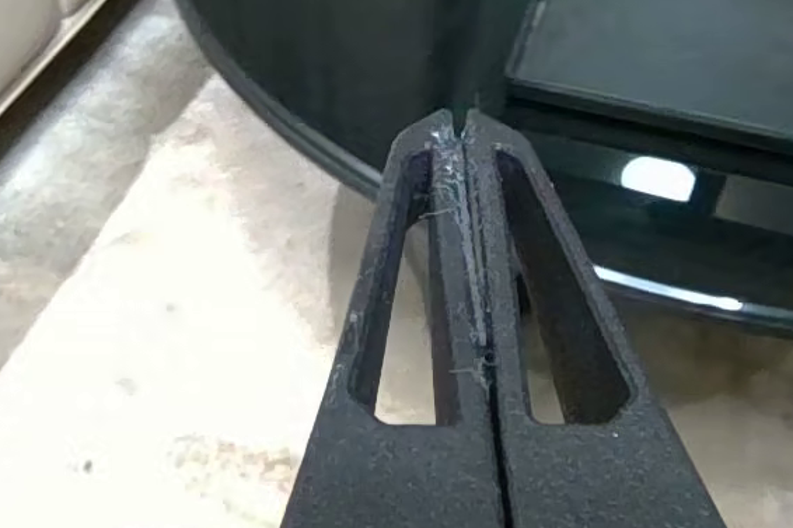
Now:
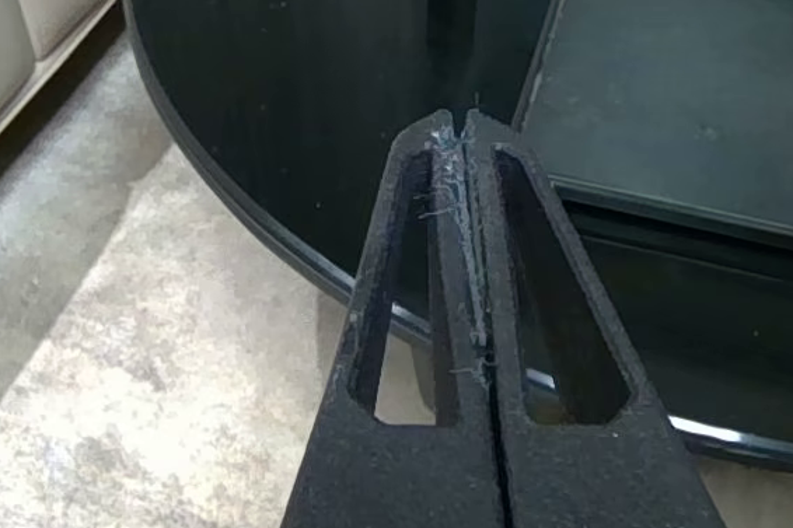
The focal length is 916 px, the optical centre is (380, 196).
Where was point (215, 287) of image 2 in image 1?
[232, 232]
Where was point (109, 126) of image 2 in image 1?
[130, 84]
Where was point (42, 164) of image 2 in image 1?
[66, 118]
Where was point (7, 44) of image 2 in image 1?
[35, 1]
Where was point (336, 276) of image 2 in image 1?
[358, 166]
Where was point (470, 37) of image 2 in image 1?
out of view
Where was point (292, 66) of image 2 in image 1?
out of view
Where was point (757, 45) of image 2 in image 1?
out of view
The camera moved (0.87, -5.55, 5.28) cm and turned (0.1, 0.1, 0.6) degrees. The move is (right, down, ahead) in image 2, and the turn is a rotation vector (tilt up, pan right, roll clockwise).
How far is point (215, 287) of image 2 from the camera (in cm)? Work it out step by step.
In image 1: (232, 232)
Lens distortion: small
Without the rotation = (232, 232) rotated by (-0.1, -0.1, -0.6) degrees = (231, 235)
Disparity in y = 235 - 287 = -52 px
Pixels from centre = 235 - 196 = 39 px
Depth = (focal length · move down - pixels from centre · move ahead) / disparity = (916 · (-5.55) - 39 · 5.28) / (-52) = (-5083.8 - 205.92) / (-52) = -5289.72 / (-52) = 101.7 cm
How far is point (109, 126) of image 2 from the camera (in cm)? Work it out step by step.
In image 1: (130, 84)
Lens distortion: small
Without the rotation = (130, 84) rotated by (-0.1, -0.1, -0.6) degrees = (127, 88)
Disparity in y = 88 - 126 = -38 px
Pixels from centre = 88 - 196 = -108 px
Depth = (focal length · move down - pixels from centre · move ahead) / disparity = (916 · (-5.55) - (-108) · 5.28) / (-38) = (-5083.8 - (-570.24)) / (-38) = -4513.56 / (-38) = 118.8 cm
